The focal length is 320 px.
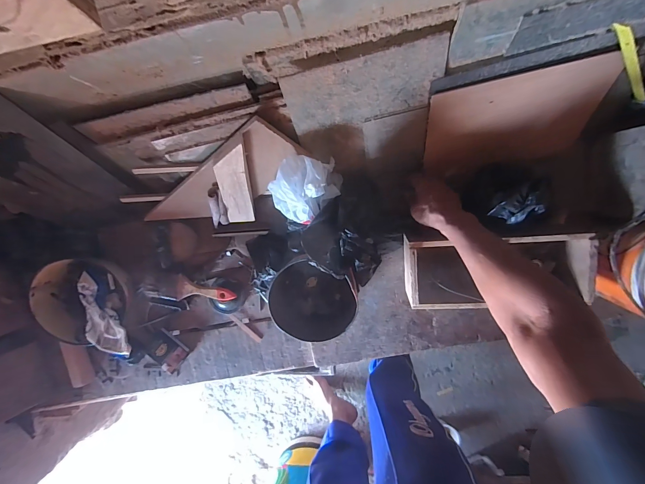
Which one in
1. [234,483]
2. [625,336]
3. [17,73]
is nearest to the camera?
[17,73]

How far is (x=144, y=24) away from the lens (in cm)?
32.3

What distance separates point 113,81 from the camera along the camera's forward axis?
42.4 cm

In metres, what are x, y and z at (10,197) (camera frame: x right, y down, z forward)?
(-0.572, -0.082, 0.588)

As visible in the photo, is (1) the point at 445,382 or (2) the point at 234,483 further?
(2) the point at 234,483

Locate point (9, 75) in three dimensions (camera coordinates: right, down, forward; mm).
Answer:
(-359, -190, 367)

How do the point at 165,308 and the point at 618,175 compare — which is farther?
the point at 165,308

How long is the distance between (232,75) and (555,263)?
654 millimetres

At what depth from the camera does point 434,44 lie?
16.58 inches

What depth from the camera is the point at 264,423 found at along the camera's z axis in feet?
4.198

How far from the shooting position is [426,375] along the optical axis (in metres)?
1.176

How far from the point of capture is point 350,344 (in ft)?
2.316

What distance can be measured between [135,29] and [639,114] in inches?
30.33

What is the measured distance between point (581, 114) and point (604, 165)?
102 millimetres

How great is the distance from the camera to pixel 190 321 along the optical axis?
2.399 ft

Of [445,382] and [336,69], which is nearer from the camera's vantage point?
[336,69]

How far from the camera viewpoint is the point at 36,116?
42.4 cm

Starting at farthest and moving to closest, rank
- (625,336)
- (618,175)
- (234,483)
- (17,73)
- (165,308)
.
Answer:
(234,483)
(625,336)
(165,308)
(618,175)
(17,73)

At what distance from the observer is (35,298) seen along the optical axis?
63.8cm

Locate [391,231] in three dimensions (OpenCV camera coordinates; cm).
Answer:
(13.6, -2.1, 63.4)

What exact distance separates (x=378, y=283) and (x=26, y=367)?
86.4 cm

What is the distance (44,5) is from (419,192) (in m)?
0.512

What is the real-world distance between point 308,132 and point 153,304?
0.512 metres
